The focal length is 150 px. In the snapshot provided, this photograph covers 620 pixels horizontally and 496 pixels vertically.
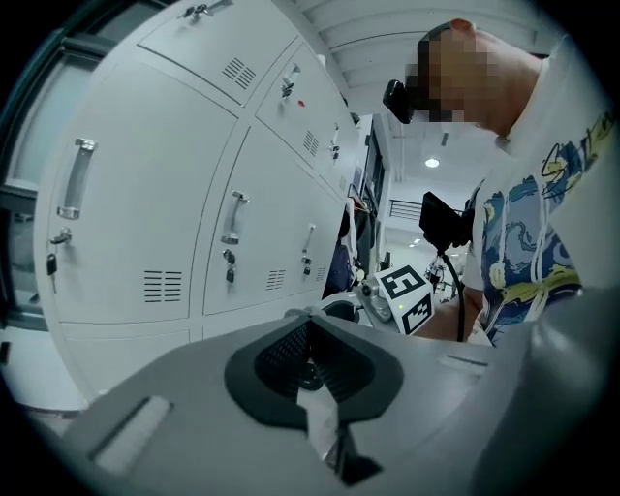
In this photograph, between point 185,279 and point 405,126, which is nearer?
point 185,279

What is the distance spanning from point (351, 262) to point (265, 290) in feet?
3.284

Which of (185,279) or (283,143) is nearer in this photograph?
(185,279)

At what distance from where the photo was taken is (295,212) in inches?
17.44

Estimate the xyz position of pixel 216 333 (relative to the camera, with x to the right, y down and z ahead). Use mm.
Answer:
(-230, 215, 290)

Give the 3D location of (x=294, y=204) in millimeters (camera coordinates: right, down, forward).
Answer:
(-50, -124, 428)

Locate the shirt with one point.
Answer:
(518,232)

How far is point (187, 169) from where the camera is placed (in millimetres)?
185

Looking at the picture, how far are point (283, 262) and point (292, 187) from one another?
0.740 feet

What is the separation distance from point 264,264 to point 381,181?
633.6cm

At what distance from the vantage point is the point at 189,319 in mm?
233

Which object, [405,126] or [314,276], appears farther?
[405,126]

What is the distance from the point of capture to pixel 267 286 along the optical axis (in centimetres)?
41.1

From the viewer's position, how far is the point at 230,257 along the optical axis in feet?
0.941

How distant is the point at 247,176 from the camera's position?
28.4 centimetres

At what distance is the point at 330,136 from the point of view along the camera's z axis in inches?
19.73

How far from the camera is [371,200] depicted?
167.80 inches

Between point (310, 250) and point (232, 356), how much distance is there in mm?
513
